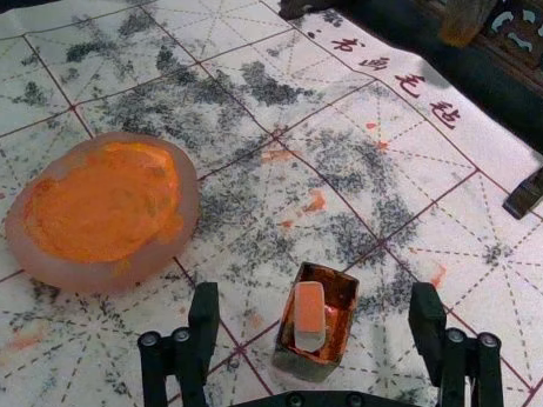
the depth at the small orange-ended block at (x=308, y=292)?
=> 16.0 cm
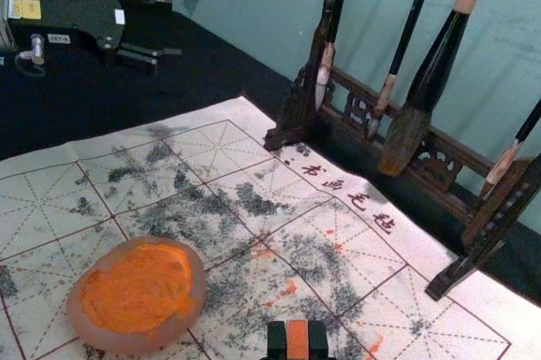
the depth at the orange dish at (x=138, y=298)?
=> 26.7 cm
